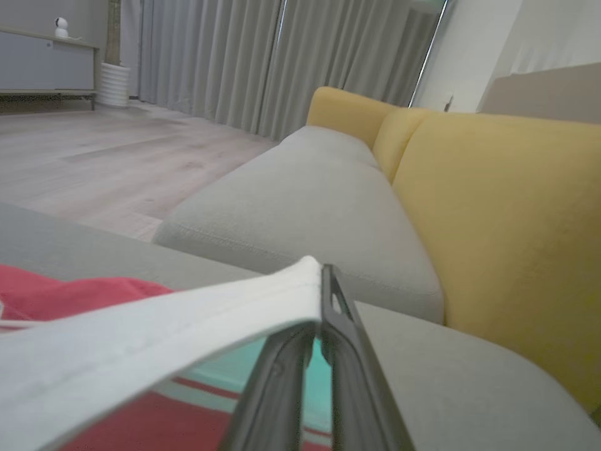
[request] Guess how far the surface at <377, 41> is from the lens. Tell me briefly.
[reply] About 10.4 ft from the camera.
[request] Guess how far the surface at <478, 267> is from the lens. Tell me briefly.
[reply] Looks like 1.7 ft.
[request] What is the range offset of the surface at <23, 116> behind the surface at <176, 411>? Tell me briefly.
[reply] Something like 6.1 ft.
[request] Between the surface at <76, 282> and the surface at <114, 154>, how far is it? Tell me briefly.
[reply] Roughly 6.0 ft.
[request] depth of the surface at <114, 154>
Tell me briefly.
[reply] 5.9 ft or so.
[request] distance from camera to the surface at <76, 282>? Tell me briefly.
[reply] The camera is 0.8 ft from the surface at <76, 282>.
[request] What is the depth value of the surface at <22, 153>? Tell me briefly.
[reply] Maybe 5.0 ft.
